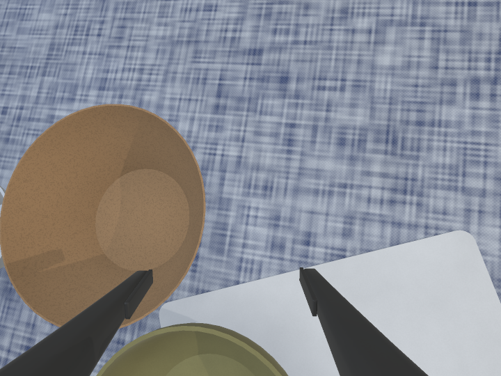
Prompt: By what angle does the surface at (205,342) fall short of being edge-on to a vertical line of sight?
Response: 48°

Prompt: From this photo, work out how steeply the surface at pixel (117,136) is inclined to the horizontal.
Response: 60°

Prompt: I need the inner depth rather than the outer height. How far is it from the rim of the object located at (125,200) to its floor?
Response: 5.4 centimetres

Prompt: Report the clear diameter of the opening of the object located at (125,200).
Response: 13.9 centimetres

